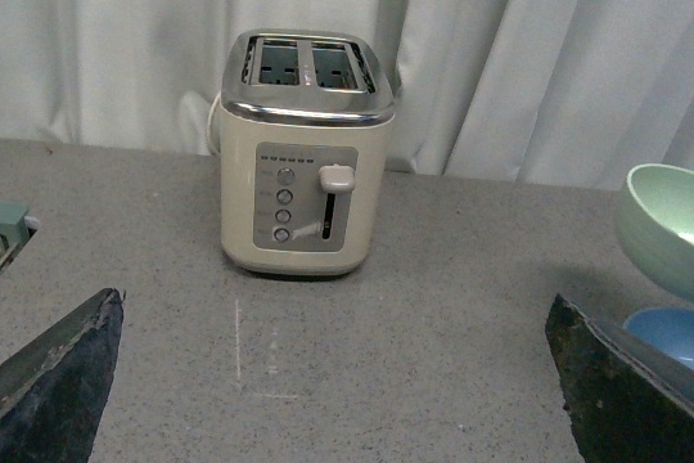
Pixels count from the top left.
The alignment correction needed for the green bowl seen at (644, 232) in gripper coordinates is 25.8 cm right and 13.3 cm down.
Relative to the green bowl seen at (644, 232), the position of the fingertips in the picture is lower.
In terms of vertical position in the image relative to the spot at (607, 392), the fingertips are further up.
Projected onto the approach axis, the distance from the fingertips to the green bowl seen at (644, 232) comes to 23.9 cm.
